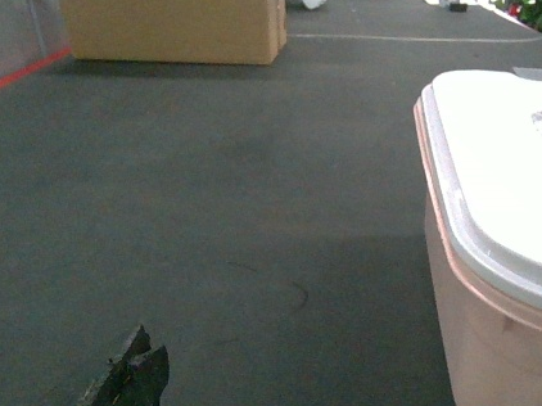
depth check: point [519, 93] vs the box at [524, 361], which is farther Point [519, 93].
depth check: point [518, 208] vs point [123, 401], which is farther Point [518, 208].
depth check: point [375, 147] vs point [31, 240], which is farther Point [375, 147].
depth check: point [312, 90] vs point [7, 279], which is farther Point [312, 90].
